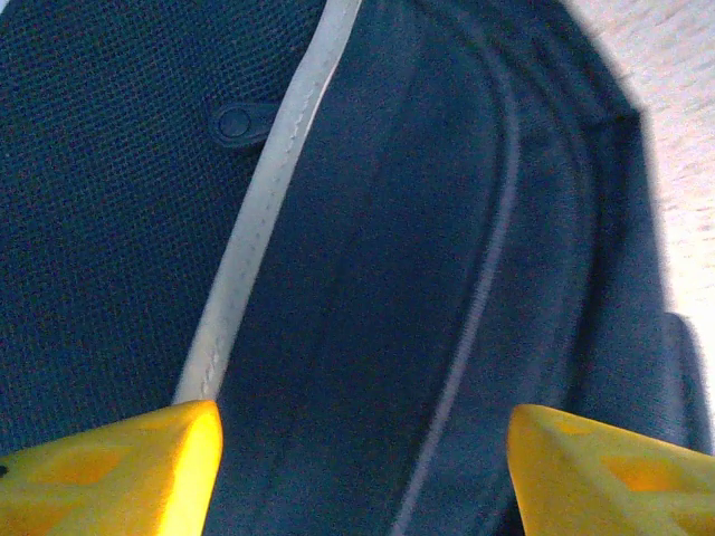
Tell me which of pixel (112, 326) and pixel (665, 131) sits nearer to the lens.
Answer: pixel (112, 326)
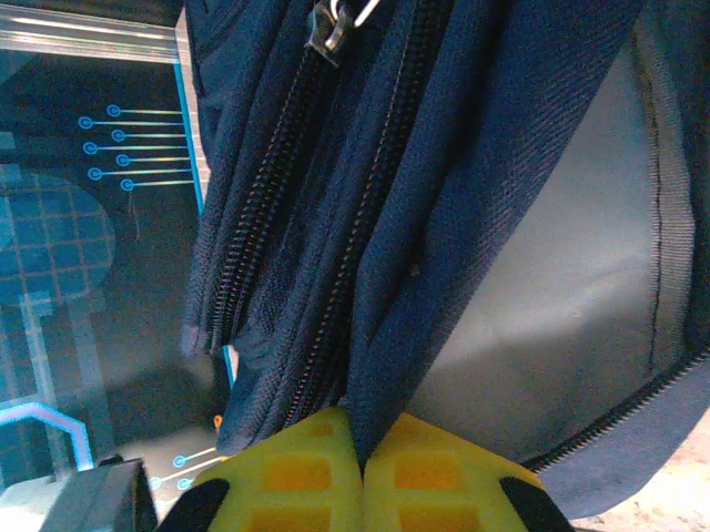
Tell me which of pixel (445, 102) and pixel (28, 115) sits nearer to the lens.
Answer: pixel (445, 102)
